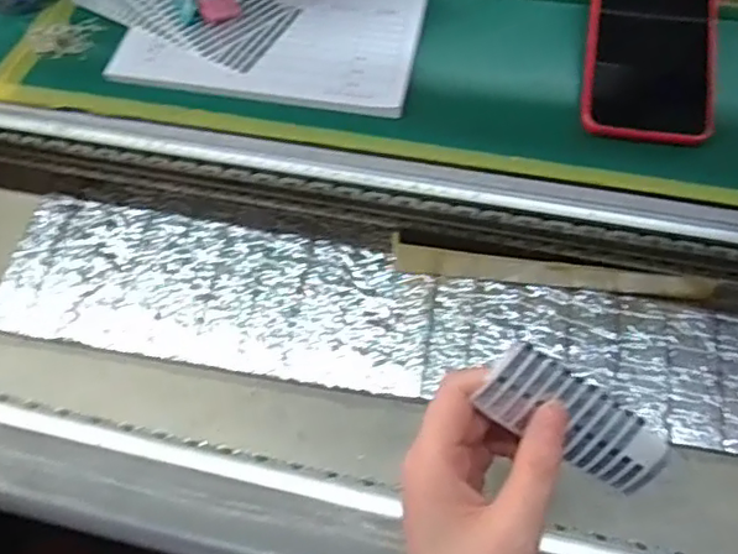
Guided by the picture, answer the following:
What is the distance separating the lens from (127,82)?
467 mm

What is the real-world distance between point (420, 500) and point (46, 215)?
1.324 ft

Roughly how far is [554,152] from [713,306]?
15.6cm

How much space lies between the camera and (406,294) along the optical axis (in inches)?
20.20

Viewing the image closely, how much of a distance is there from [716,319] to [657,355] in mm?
52

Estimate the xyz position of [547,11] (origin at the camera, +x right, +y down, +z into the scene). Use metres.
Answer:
(0.127, -0.190, 0.478)

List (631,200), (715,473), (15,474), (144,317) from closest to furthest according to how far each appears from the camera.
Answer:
(15,474)
(631,200)
(715,473)
(144,317)

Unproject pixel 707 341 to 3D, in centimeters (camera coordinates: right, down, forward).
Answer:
(23.0, 4.1, 48.6)

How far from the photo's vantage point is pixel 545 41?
18.79 inches

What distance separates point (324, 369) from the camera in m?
0.496

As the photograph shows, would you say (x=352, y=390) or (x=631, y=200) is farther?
(x=352, y=390)

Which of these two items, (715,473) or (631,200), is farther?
(715,473)

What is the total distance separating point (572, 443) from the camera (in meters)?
0.316

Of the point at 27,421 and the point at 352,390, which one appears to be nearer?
the point at 27,421

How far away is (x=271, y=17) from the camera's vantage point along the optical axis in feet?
1.587

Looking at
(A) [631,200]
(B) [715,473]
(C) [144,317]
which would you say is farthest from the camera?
(C) [144,317]

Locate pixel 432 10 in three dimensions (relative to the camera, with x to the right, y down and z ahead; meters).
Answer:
(0.046, -0.196, 0.490)

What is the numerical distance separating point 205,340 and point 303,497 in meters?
0.181

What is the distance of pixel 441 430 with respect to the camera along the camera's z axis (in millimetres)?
303

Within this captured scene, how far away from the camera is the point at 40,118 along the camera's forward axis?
0.466 metres

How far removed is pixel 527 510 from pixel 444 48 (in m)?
0.321

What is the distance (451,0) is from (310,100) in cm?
13.6

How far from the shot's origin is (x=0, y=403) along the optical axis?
1.287 ft
